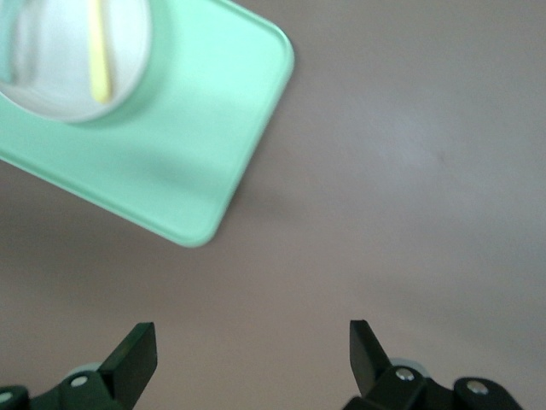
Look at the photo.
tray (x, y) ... [187, 145]
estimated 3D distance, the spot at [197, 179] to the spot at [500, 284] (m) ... 0.384
